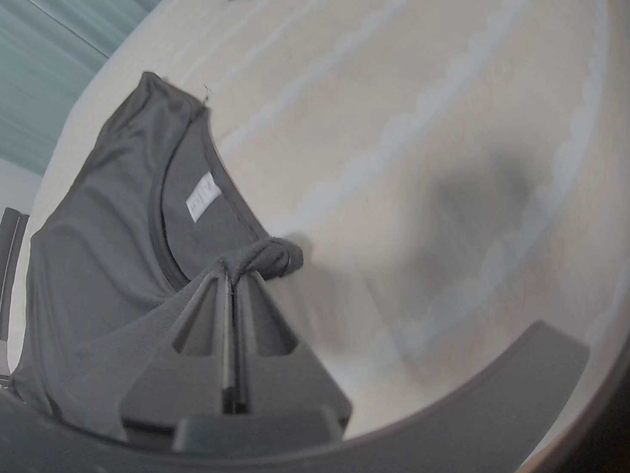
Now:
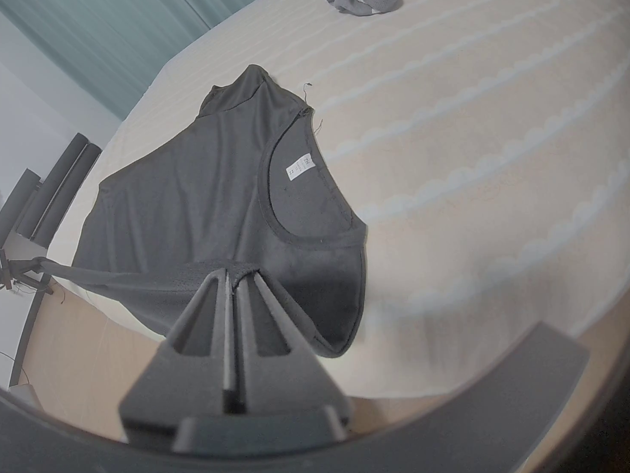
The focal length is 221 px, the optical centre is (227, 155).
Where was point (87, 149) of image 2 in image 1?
[21, 222]
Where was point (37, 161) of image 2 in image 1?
out of view
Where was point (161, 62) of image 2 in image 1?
[70, 107]
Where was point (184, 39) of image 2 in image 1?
[86, 76]
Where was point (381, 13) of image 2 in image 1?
out of view
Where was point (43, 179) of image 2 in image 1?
out of view
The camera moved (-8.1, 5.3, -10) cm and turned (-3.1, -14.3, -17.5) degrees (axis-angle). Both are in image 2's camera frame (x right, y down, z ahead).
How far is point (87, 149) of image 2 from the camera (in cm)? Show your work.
Same point in image 1: (21, 222)
Lens distortion: too large to triangulate
Depth ≈ 212.6 cm
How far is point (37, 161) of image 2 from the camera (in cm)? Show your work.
Same point in image 1: out of view, so can't triangulate
Depth ≈ 181.2 cm
